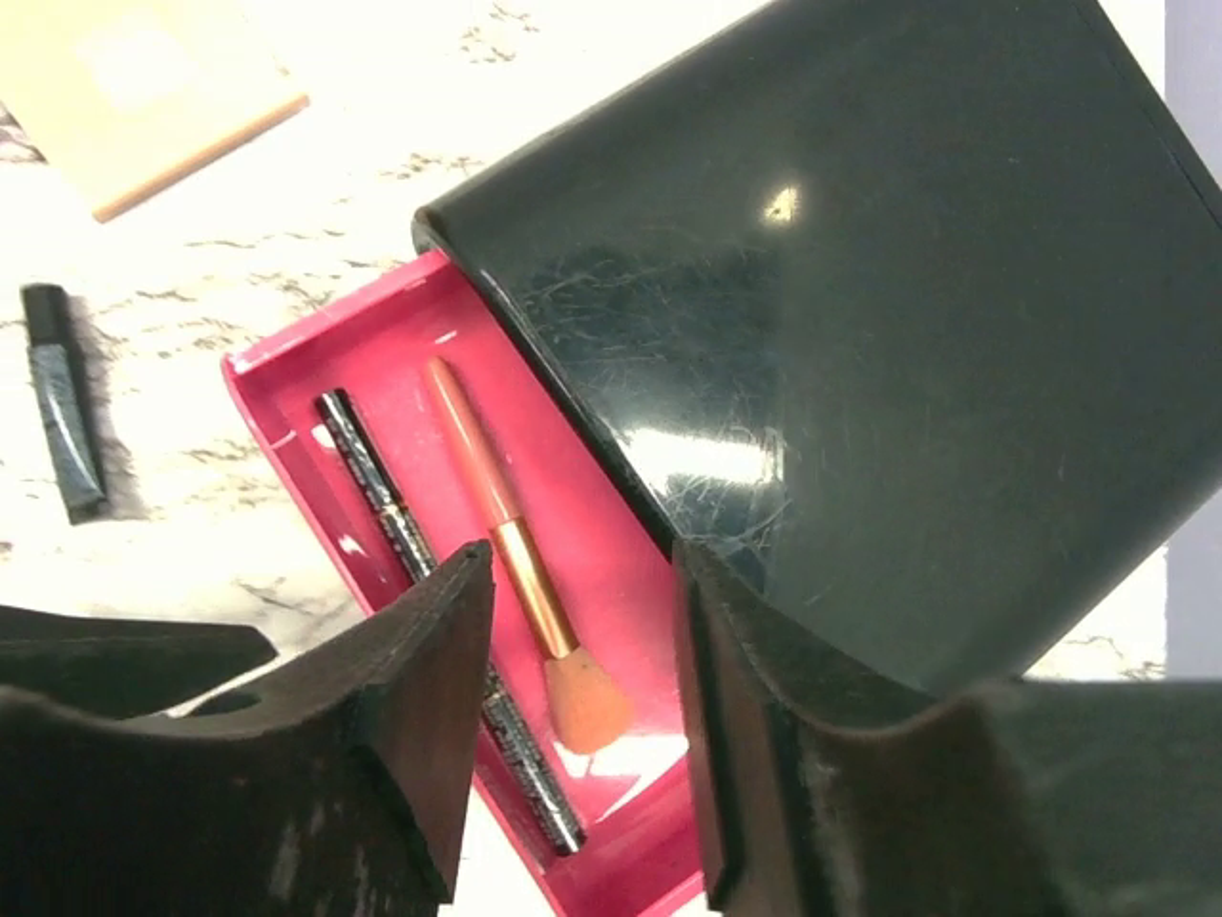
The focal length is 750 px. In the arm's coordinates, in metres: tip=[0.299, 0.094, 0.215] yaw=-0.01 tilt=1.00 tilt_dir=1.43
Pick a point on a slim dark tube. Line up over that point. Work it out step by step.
Slim dark tube: at (58, 362)
Where the gripper would land: (552, 560)
Error right in the image ≈ -0.187 m
Error up in the image ≈ 0.082 m
Image right, in the arm's axes = (cos(yaw), sin(yaw)) = (cos(-0.01), sin(-0.01)) = (1.000, -0.010)
Image up, in the arm's axes = (-sin(yaw), cos(yaw)) = (0.010, 1.000)
Move = error right × image right + error up × image up = -0.187 × (1.000, -0.010) + 0.082 × (0.010, 1.000) = (-0.186, 0.084) m
Goal = tip + move = (0.299, 0.094) + (-0.186, 0.084) = (0.113, 0.178) m
Distance to move = √((-0.186)² + 0.084²) = 0.204 m
Lined up already (within 0.02 m)? 0.204 ≥ 0.02, so no
